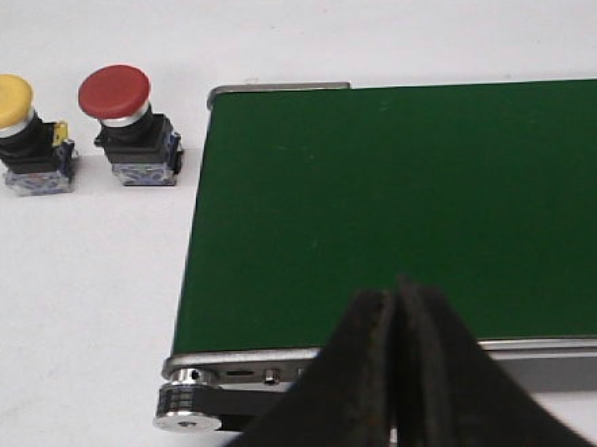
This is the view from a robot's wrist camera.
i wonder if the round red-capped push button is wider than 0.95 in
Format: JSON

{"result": true}

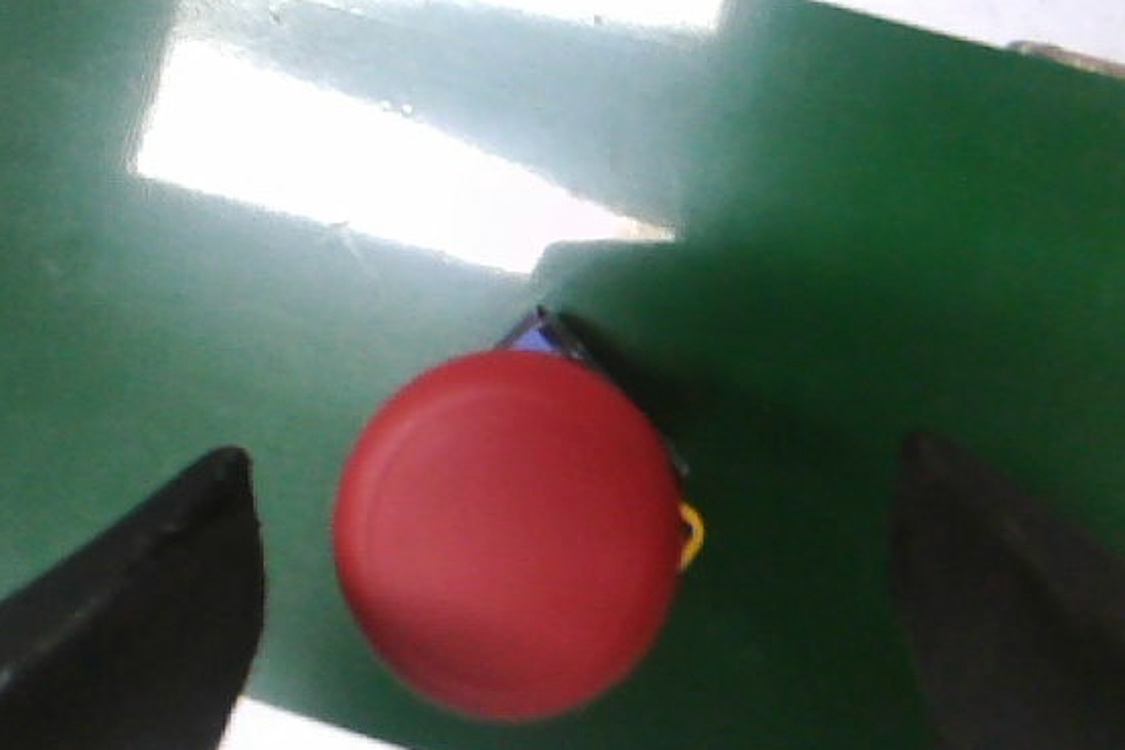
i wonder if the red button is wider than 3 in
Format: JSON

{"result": false}

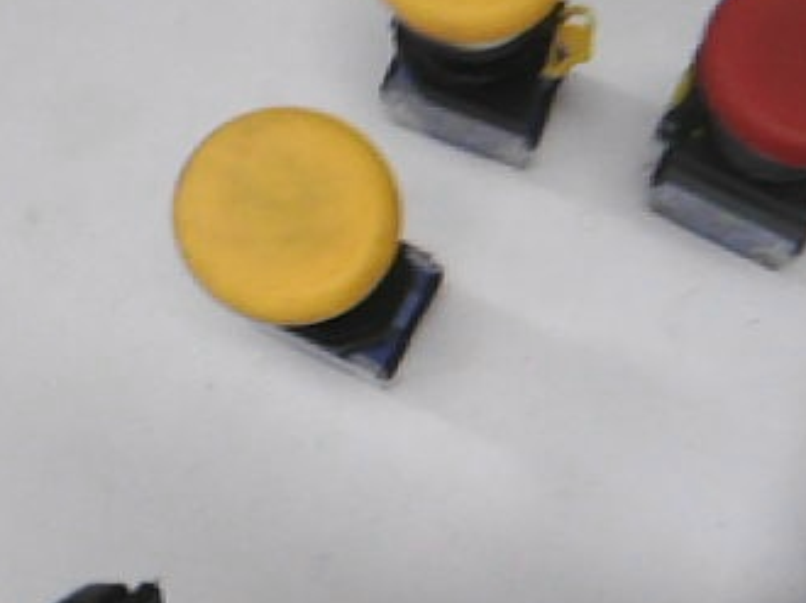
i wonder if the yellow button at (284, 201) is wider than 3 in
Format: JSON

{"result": false}

